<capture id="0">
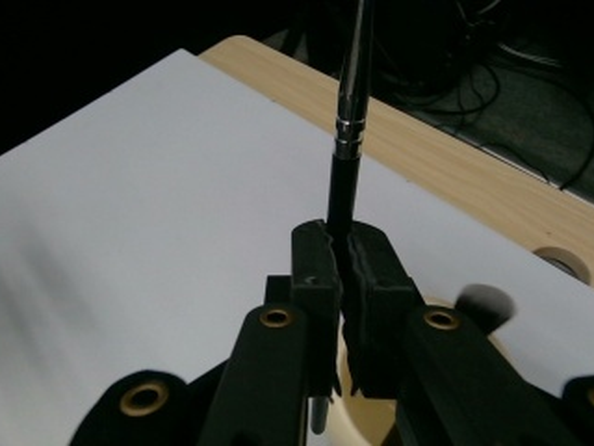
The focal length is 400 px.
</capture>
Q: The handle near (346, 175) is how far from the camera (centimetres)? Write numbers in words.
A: ten centimetres
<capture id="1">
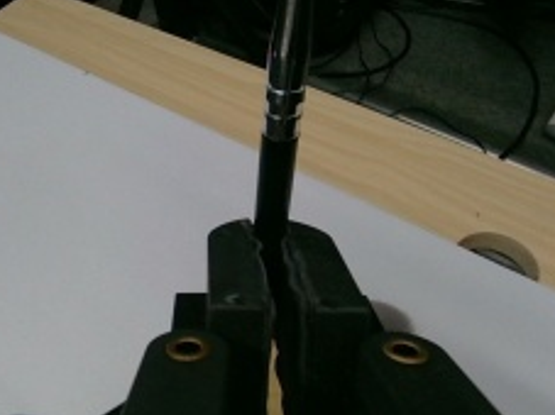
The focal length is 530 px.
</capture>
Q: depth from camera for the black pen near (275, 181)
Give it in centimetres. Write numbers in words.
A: ten centimetres
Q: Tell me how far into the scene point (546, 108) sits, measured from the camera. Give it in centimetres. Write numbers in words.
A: one hundred thirty-five centimetres
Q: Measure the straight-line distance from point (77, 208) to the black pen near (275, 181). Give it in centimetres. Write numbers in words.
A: twenty-nine centimetres
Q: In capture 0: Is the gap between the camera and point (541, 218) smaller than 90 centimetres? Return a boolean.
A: true
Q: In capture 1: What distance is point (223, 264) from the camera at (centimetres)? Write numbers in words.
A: nine centimetres
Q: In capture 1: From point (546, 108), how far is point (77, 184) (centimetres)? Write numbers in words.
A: one hundred twenty-seven centimetres
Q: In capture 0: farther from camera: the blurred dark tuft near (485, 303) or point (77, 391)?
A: point (77, 391)
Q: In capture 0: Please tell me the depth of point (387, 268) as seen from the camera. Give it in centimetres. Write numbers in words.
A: eight centimetres
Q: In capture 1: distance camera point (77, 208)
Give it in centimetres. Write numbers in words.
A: thirty-five centimetres
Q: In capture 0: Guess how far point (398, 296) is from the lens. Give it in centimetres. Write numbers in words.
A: eight centimetres
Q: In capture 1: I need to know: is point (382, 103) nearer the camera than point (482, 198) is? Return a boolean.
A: false
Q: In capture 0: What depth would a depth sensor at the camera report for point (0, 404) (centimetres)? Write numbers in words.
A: thirty-two centimetres
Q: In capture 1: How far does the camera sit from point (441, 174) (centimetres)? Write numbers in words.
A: thirty-eight centimetres
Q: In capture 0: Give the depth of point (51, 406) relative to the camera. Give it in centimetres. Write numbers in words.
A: thirty-one centimetres
